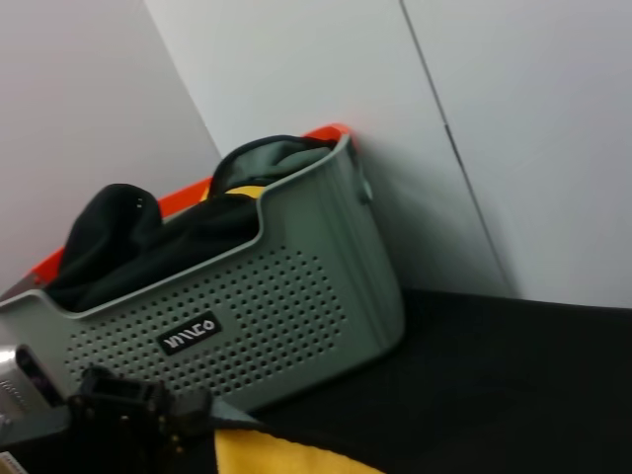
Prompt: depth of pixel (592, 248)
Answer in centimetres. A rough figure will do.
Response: 51

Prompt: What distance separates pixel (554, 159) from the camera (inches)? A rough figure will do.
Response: 20

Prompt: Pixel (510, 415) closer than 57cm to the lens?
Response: Yes.

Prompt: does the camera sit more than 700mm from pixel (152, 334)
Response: No.

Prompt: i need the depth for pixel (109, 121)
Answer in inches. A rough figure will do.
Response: 31

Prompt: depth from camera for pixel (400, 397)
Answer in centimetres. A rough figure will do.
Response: 50

